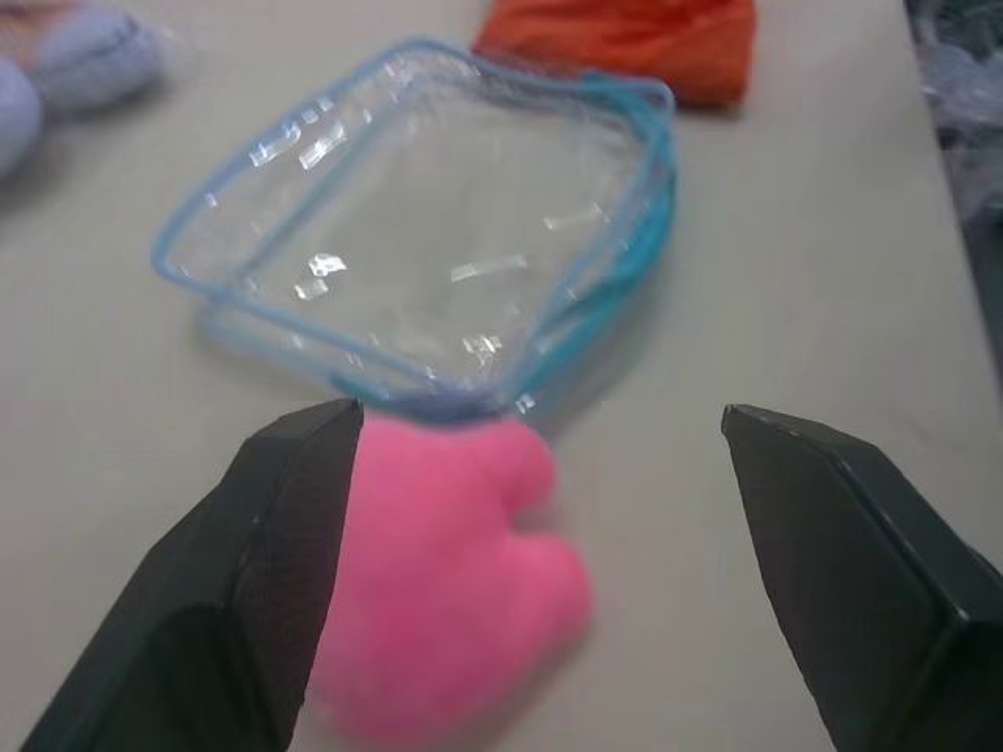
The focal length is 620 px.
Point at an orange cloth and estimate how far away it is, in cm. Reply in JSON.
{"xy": [687, 43], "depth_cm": 35.0}
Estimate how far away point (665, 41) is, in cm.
35.3
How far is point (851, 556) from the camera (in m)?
0.068
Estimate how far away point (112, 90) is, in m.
0.358
